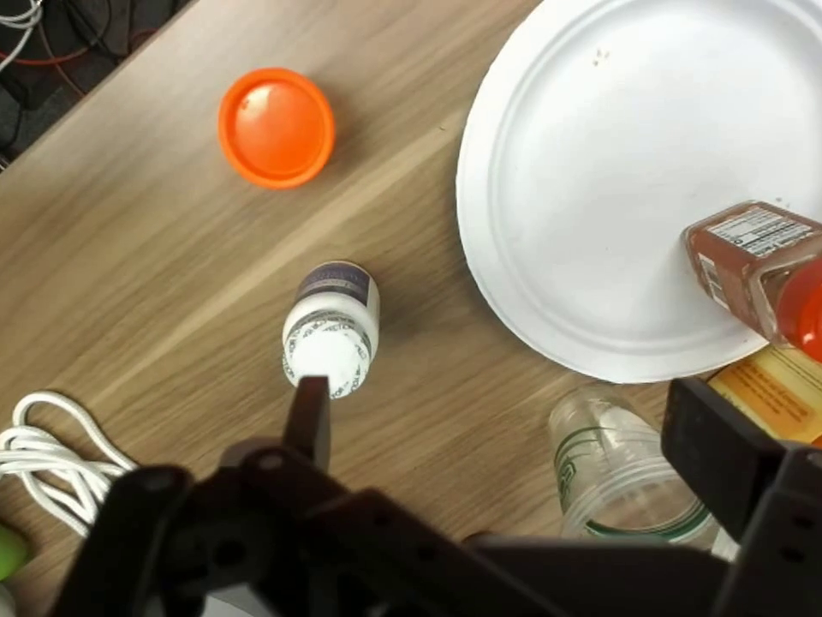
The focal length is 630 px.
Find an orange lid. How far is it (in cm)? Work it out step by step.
Location: (273, 110)
Opposite edges: (276, 68), (276, 188)
Apparent size = 188 - 68 = 120 px
True size ≈ 5.0 cm
Distance = focal length × true size / apparent size = 630 × 5.0 / 120 = 26.2 cm
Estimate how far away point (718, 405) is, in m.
0.138
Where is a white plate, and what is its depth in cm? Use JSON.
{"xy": [665, 110], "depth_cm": 31.9}
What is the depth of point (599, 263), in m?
0.348
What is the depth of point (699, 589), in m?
0.086
